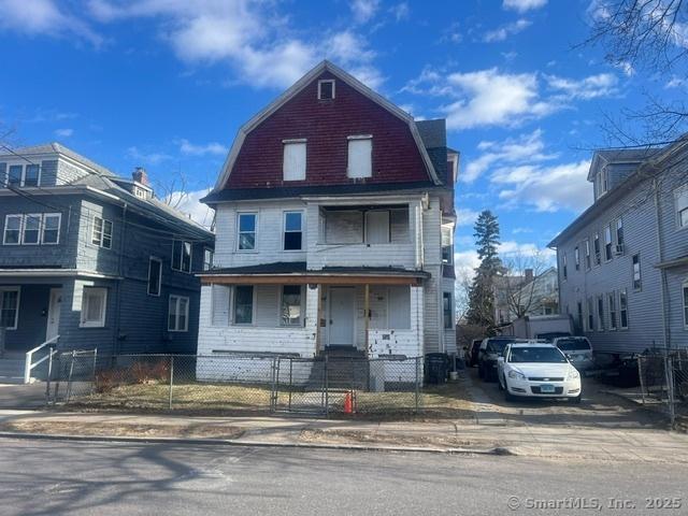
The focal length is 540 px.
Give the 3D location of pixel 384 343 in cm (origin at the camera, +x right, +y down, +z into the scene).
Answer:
(130, 277, 1762)

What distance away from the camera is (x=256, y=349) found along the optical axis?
18594mm

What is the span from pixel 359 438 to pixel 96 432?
5260 mm

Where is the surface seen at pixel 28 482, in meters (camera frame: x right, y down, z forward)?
(-4.07, 2.89, 7.03)

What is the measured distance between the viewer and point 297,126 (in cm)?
2188

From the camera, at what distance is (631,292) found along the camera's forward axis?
22531 millimetres

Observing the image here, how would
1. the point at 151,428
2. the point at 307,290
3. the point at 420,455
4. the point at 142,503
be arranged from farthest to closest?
the point at 307,290 → the point at 151,428 → the point at 420,455 → the point at 142,503

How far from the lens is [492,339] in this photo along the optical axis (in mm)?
22781

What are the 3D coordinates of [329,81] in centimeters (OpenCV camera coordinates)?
(-59, -718, 2211)

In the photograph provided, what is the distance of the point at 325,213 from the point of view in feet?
66.2

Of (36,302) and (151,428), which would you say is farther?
(36,302)

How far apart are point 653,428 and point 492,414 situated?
3.24m

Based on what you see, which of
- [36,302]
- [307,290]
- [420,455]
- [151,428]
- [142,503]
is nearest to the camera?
[142,503]

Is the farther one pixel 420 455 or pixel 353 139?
pixel 353 139

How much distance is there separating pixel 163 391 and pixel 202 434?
5.16m

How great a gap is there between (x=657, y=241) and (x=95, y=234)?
71.0ft

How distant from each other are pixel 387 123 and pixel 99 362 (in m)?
15.0

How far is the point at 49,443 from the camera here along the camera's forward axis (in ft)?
33.2

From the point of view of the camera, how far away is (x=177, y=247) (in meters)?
28.3

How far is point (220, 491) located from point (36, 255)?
18.2 m

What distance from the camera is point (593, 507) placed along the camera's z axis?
6.09 meters

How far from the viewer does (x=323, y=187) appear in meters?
21.0
